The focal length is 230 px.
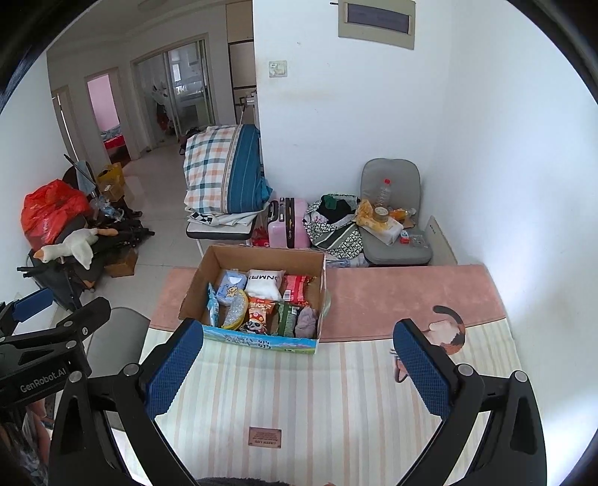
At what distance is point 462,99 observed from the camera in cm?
69.1

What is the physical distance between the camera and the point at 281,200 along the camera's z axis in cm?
139.9

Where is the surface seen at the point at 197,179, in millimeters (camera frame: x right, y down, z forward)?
(-598, -449, 1255)

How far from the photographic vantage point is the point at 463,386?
0.055 metres

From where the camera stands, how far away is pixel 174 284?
2.303 feet

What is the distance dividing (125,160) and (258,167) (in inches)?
166.79

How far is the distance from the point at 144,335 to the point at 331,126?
1.268 m

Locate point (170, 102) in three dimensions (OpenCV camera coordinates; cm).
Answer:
(-245.4, -294.4, 328.4)

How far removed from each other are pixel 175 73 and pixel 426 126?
4473 millimetres

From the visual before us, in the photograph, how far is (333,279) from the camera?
0.711m

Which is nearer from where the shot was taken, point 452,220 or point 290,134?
point 452,220

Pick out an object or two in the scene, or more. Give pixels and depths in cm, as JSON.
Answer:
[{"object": "white pillow pack", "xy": [264, 282], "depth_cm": 63.2}, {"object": "blue tissue pack", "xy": [230, 286], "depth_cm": 65.4}, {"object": "grey cloth", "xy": [307, 320], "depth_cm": 55.2}, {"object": "pink mat", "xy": [403, 295], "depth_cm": 66.1}, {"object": "striped mat", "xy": [317, 392], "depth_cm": 48.4}, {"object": "cardboard box", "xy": [194, 283], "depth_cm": 57.9}]

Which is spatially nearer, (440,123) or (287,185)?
(440,123)

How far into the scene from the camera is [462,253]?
907 millimetres

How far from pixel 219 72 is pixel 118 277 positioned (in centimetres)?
337.1

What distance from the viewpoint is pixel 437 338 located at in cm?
55.4

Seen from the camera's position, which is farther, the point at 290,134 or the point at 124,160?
the point at 124,160

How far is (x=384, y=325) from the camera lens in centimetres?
59.8
